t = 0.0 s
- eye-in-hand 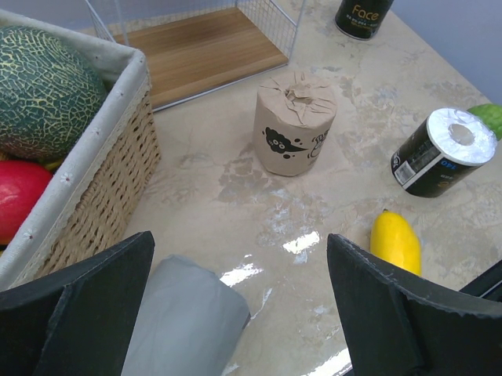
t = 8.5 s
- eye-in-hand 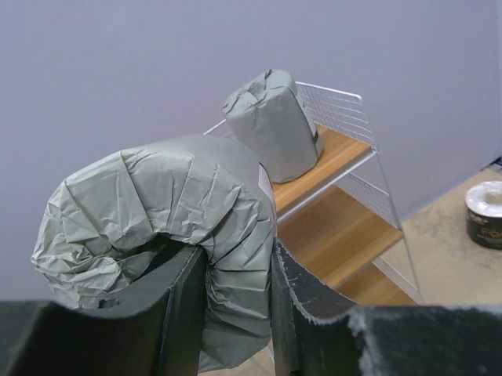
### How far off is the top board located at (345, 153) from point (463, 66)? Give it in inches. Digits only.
17.7

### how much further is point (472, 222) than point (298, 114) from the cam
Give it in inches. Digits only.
10.1

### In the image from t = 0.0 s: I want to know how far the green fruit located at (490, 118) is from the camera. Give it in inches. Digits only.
20.3

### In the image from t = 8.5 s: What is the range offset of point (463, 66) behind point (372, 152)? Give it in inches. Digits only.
9.8

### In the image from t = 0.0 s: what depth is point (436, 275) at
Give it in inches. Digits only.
16.9

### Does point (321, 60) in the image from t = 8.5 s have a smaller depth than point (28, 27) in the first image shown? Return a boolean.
false

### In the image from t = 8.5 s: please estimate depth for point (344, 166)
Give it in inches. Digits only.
14.7

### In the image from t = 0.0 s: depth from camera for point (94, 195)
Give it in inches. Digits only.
11.4

